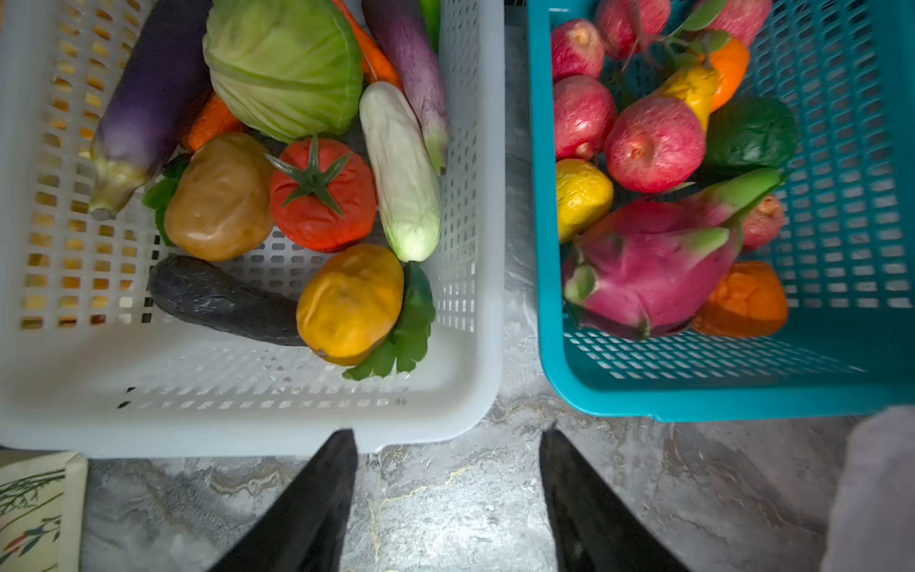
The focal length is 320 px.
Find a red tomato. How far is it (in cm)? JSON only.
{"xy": [325, 231], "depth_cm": 20.7}
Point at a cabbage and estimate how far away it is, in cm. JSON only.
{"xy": [281, 48], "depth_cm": 18.7}
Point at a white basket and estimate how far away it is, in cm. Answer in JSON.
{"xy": [122, 382], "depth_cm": 18.5}
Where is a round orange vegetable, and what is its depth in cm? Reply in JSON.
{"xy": [745, 311], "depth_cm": 22.8}
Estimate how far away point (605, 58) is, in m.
0.284
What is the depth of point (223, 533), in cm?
24.6
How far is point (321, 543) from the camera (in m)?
0.064
